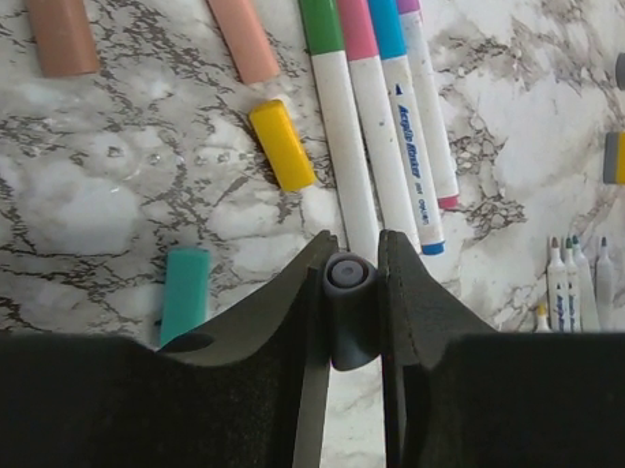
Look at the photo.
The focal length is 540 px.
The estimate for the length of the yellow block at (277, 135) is 3 centimeters.
